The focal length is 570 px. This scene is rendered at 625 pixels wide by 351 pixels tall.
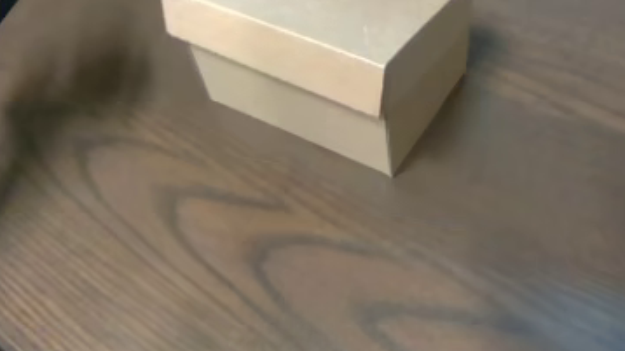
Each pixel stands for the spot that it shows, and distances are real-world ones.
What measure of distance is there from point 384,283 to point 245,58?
19.3 centimetres

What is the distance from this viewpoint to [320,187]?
45.2 cm

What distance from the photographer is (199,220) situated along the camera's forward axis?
0.453m

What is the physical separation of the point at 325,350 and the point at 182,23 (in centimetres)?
26.6

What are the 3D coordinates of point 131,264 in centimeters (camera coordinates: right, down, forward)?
(-13.8, 6.9, 43.9)

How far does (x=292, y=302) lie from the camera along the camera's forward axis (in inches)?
15.68

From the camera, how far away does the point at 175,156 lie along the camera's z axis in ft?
1.634

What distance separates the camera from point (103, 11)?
64.5 cm

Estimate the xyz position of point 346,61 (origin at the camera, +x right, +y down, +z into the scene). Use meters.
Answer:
(0.022, -0.073, 0.366)

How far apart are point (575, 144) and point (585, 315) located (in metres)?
0.144

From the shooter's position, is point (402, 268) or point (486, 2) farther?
point (486, 2)

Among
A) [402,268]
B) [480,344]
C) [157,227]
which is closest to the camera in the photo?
[480,344]

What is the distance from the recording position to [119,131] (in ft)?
1.729

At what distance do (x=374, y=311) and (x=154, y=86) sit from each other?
0.315 m

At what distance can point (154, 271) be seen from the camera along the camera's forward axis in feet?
1.418

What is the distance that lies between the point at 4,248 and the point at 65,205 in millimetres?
58

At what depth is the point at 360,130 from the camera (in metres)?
0.417

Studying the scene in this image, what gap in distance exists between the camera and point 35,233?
47.3 centimetres

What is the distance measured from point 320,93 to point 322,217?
0.320 feet

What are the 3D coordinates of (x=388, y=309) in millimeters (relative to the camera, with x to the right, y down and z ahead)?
(52, 92, 383)

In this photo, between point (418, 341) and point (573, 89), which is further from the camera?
point (573, 89)

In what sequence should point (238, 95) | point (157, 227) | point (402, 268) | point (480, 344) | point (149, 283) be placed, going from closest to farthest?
point (480, 344)
point (402, 268)
point (149, 283)
point (157, 227)
point (238, 95)
